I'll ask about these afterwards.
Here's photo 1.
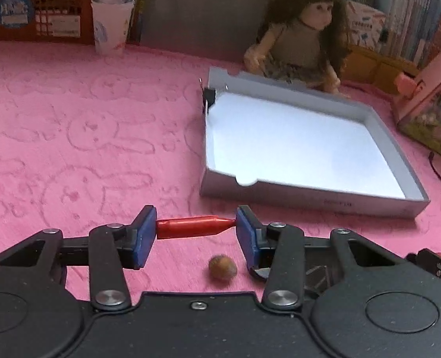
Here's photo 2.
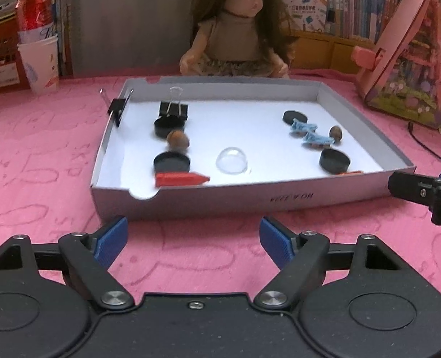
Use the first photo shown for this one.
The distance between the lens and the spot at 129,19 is 44 centimeters.
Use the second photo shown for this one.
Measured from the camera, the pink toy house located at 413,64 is 36 centimeters away.
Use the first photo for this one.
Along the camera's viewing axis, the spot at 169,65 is 48 centimeters out.
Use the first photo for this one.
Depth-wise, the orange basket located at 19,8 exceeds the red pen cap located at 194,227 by 26 centimeters.
